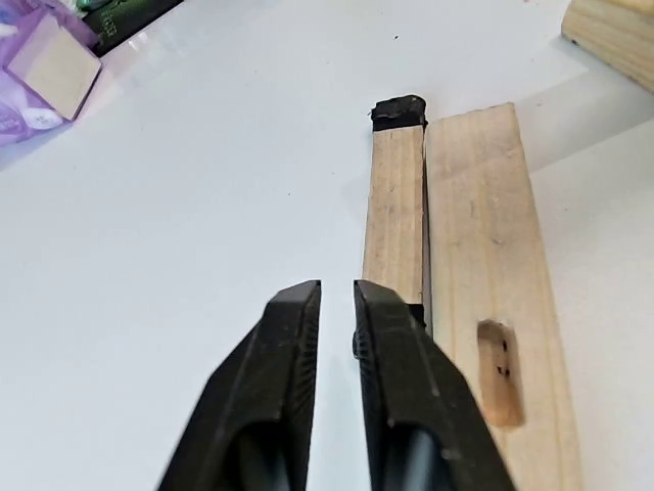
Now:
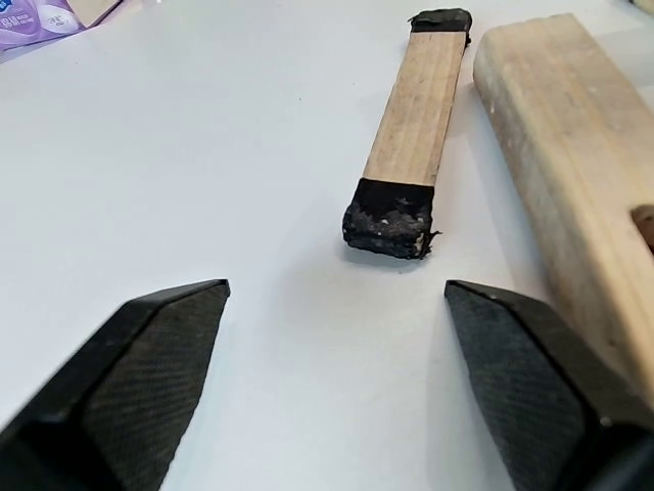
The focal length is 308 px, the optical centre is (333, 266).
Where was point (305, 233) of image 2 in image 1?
[326, 339]
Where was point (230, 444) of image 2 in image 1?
out of view
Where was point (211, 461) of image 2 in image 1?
out of view
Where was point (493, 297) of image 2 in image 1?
on the gripper
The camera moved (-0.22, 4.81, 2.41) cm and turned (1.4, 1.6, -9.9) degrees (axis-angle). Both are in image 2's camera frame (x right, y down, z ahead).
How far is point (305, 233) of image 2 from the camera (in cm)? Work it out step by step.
In image 1: (326, 339)
Lens distortion: small
With the camera's turn undone = (326, 339) rotated by (-1.4, -1.6, 9.9) degrees = (304, 344)
Parallax in y = 344 - 233 = 111 px
Pixels from centre = 344 - 266 = 78 px
Depth = (focal length * move down - pixels from centre * move ahead) / parallax = (308 * 4.81 - 78 * 2.41) / 111 = (1481.48 - 187.98) / 111 = 1293.5 / 111 = 11.7 cm
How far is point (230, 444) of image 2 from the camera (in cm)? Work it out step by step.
In image 1: out of view, so can't triangulate
Depth: about 8.4 cm
